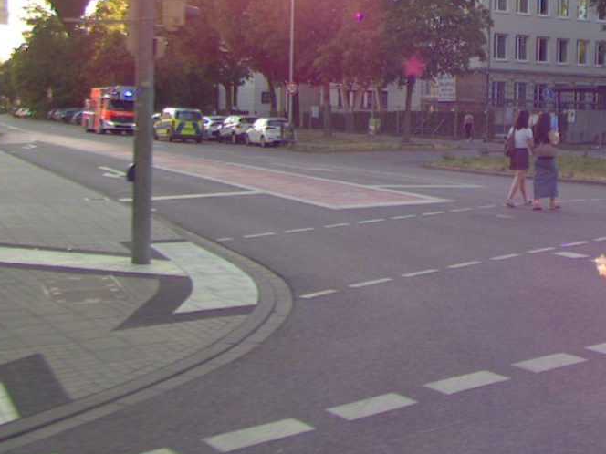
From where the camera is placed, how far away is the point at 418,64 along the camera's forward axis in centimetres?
4068

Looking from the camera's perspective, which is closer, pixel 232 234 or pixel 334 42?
pixel 232 234

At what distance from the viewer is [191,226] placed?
1387 centimetres

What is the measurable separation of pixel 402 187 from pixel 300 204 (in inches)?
144

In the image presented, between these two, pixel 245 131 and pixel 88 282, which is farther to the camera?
pixel 245 131

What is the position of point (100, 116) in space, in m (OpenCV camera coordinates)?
(-13.61, -7.52, 65.55)

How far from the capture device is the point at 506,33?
59849mm

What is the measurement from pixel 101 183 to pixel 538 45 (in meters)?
45.9

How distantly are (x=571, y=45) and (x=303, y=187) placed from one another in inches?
1869

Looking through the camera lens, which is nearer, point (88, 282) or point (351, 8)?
point (88, 282)

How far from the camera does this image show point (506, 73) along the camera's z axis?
60038 mm

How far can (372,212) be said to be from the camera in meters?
14.8

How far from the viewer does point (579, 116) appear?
50.9 m

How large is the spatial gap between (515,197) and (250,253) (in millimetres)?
7597

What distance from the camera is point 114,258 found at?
10.3 m

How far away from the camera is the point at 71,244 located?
11.3 metres

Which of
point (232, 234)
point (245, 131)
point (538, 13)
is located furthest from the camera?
point (538, 13)

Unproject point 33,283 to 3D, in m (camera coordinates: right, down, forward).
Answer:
(-2.37, 0.46, 8.87)

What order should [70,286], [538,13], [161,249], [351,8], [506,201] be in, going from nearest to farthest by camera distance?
[70,286] < [161,249] < [506,201] < [351,8] < [538,13]

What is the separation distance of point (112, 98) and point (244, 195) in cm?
4917

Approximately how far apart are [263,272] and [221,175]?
1363 cm

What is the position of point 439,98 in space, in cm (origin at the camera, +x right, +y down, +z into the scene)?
(950, -860, 6194)

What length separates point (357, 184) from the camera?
20096 millimetres
